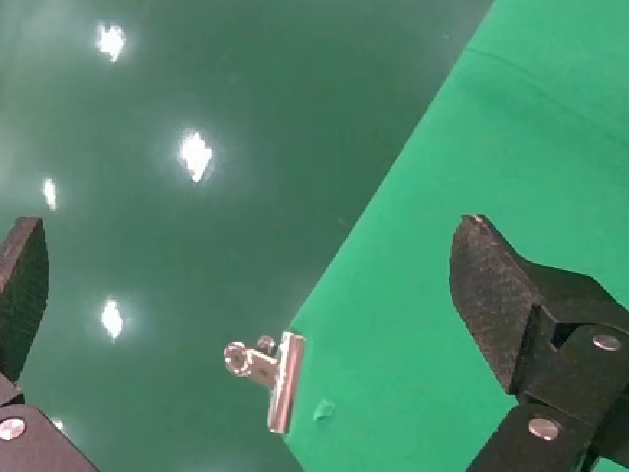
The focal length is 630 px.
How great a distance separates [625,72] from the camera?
0.317 metres

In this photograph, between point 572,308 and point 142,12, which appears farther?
point 142,12

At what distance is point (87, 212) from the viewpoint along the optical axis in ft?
2.226

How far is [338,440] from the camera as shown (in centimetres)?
44.6

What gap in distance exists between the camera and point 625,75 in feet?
1.040

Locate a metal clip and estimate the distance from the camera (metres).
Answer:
(273, 376), 0.480 metres

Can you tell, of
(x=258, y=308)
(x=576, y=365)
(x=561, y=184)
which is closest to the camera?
(x=576, y=365)

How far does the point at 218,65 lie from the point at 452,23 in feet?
0.699

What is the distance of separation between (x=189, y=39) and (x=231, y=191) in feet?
0.483

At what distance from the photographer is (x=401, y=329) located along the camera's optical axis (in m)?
0.407

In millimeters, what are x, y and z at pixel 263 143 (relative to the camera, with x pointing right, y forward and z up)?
(-41, 483, 72)

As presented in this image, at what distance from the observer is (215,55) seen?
51.6 cm

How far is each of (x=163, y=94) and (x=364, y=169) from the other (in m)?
0.246

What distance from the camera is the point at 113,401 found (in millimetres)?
652

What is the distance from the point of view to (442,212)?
0.384 metres

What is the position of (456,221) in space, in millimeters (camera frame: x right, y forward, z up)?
(79, 379, 9)

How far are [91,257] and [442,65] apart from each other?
0.453 m

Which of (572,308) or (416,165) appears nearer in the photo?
(572,308)
